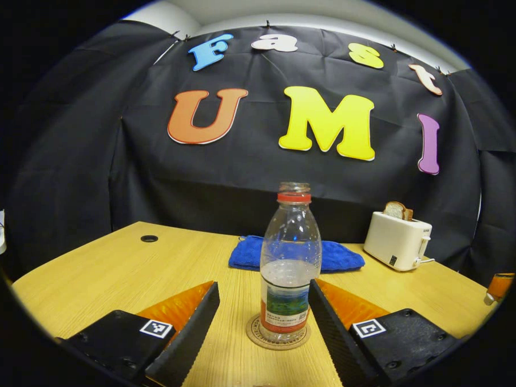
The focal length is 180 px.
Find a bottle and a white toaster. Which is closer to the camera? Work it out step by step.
Bottle: at (290, 264), depth ≈ 14.9 cm
White toaster: at (397, 239), depth ≈ 39.4 cm
Comparison: 14.9 < 39.4
Closer: bottle
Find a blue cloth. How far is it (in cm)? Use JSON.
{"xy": [341, 259], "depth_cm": 39.7}
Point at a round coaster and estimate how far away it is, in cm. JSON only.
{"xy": [252, 327], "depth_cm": 19.0}
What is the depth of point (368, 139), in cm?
52.0
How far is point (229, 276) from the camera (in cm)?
33.2
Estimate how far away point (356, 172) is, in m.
0.539
